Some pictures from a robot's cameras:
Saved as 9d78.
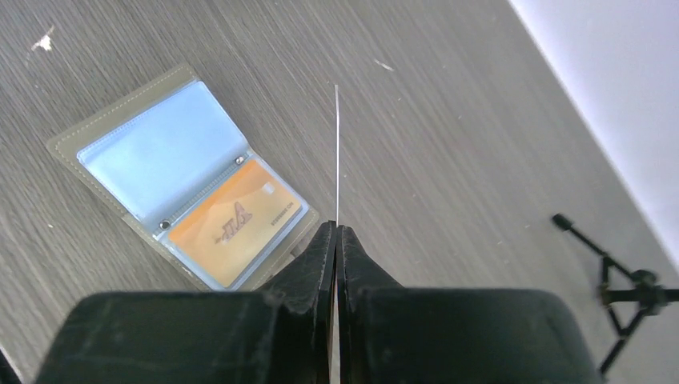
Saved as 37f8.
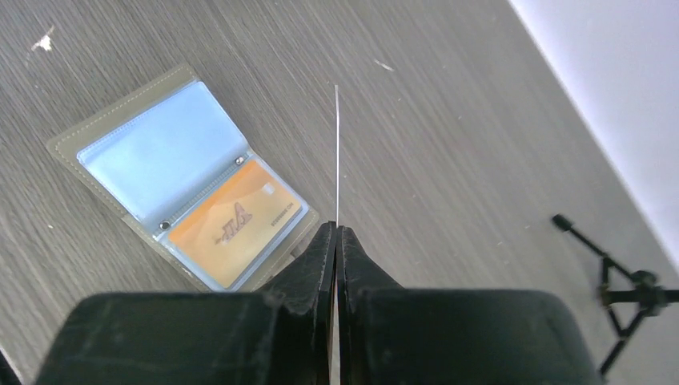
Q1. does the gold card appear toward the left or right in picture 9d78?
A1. left

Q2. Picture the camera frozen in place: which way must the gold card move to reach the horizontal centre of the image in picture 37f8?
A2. right

